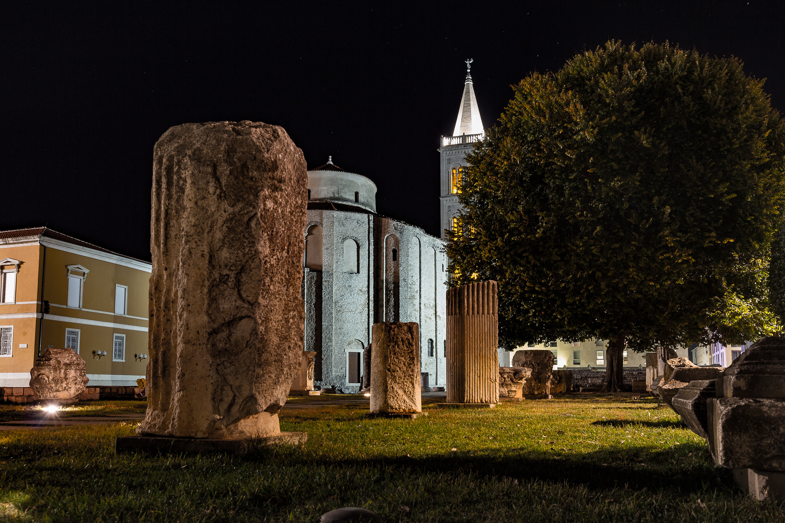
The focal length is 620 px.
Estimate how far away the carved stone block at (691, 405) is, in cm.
382.8
